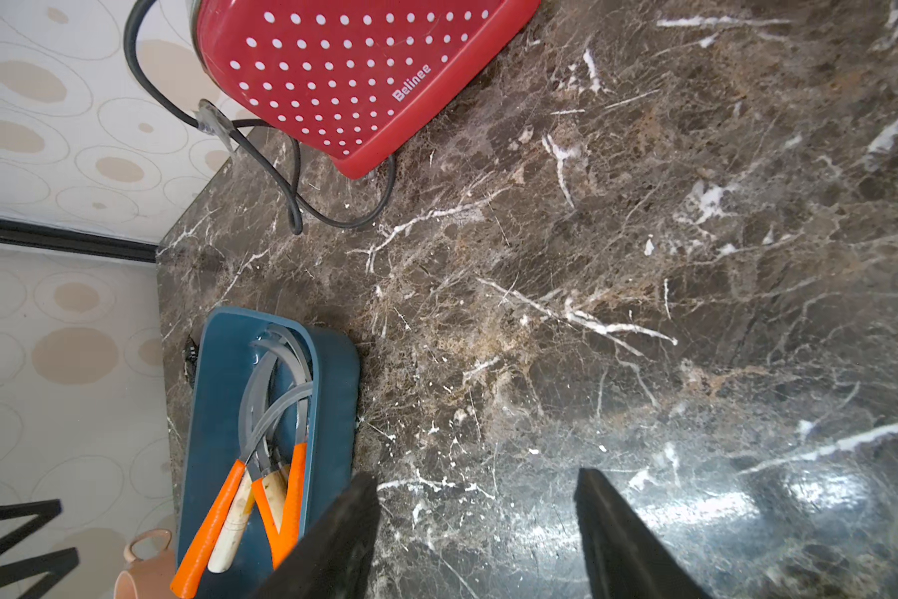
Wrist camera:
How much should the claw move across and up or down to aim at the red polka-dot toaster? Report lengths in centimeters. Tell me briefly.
That's 11.5 centimetres left and 12.0 centimetres up.
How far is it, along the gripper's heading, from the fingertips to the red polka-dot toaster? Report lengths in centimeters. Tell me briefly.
The red polka-dot toaster is 27.4 centimetres ahead.
